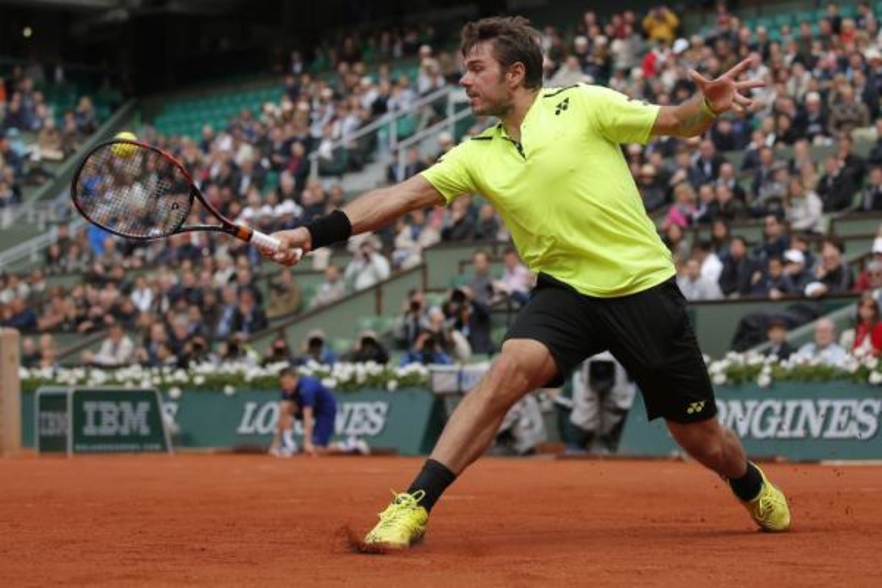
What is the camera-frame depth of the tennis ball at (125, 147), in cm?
903.9
